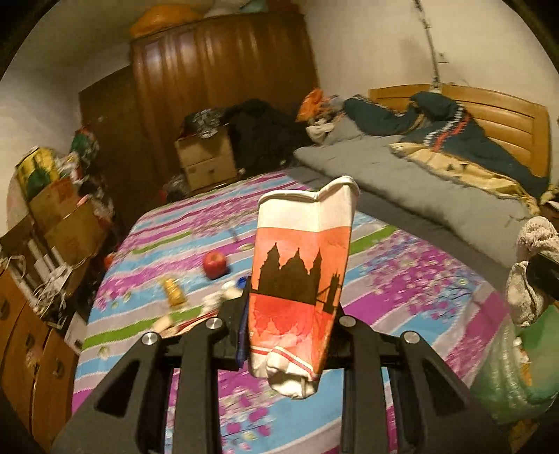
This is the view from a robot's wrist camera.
<question>Estimate the camera's range to the apple at [215, 264].
A: 2.1 inches
B: 4.5 inches
C: 21.4 inches
D: 9.9 inches</question>
<answer>C: 21.4 inches</answer>
<question>The flattened paper cup at [302, 279] and the bed at [402, 297]: which is further from the camera?
A: the flattened paper cup
B: the bed</question>
<answer>B: the bed</answer>
<question>Find which of the point at [303, 410] and the point at [330, 168] lies farther from the camera.
A: the point at [303, 410]
B: the point at [330, 168]</question>
<answer>B: the point at [330, 168]</answer>
<question>From the point at [390, 301], how far is the flattened paper cup at [302, 279]?
A: 15.8 inches
B: 10.3 inches</question>
<answer>A: 15.8 inches</answer>
<question>Determine whether the point at [385, 265] or the point at [204, 179] is closer to the camera.
A: the point at [204, 179]
B: the point at [385, 265]</question>
<answer>B: the point at [385, 265]</answer>
